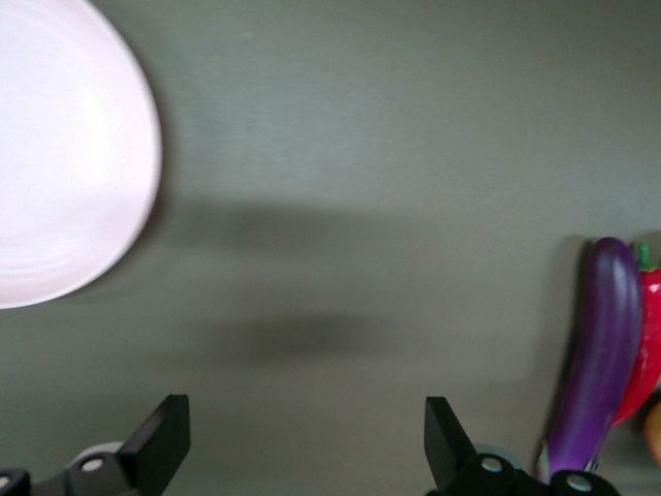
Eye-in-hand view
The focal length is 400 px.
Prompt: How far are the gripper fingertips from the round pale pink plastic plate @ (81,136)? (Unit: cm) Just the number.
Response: 21.2

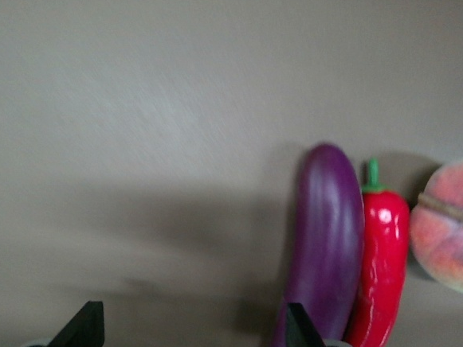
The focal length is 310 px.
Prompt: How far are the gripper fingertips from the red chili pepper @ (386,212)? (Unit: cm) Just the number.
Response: 12.6

